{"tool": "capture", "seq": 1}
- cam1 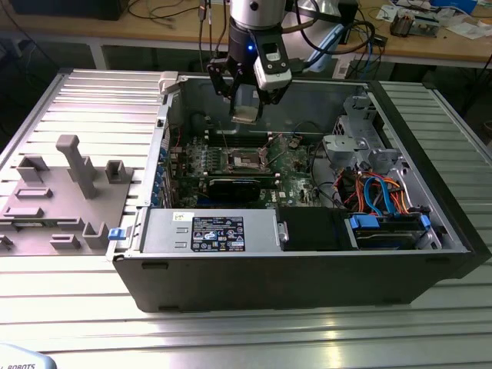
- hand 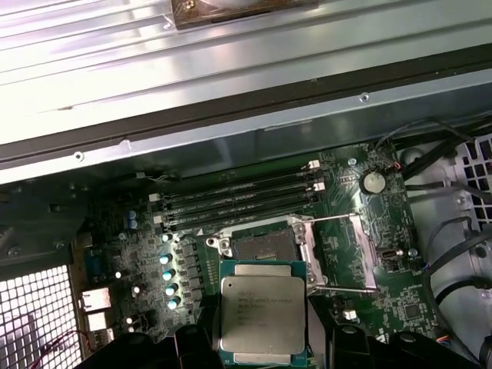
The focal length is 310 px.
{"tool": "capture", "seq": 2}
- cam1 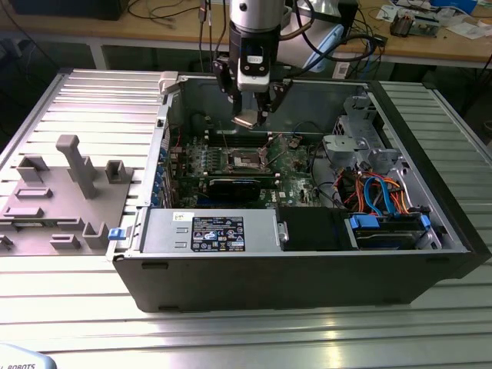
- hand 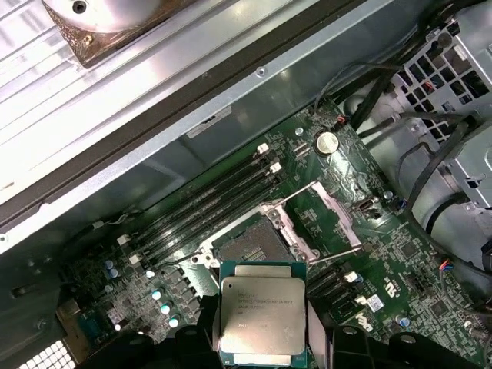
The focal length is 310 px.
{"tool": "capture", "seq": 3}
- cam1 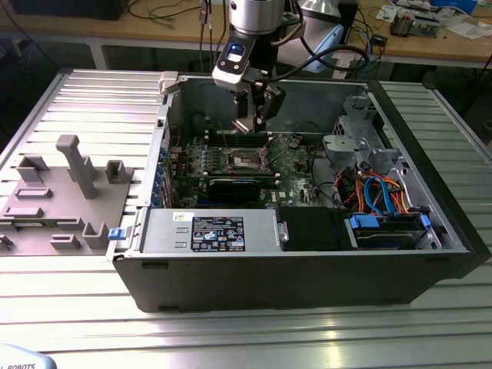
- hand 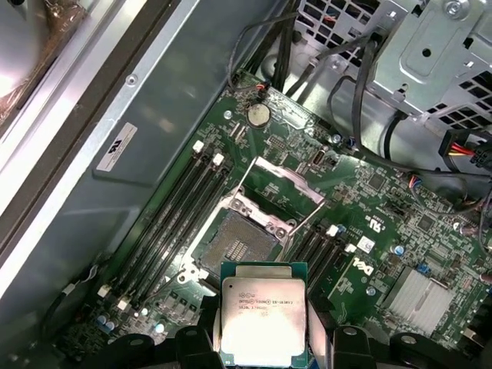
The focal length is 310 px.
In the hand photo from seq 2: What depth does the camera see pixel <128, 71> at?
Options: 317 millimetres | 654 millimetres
317 millimetres

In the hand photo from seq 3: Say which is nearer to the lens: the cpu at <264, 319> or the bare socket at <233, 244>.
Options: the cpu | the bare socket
the cpu

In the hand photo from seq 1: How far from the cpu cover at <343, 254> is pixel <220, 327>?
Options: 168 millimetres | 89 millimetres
168 millimetres

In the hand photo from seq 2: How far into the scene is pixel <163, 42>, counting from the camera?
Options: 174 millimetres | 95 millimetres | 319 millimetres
319 millimetres

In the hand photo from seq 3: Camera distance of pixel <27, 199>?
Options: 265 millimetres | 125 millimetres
125 millimetres

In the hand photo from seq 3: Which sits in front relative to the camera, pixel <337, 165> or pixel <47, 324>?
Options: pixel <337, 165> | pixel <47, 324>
pixel <47, 324>

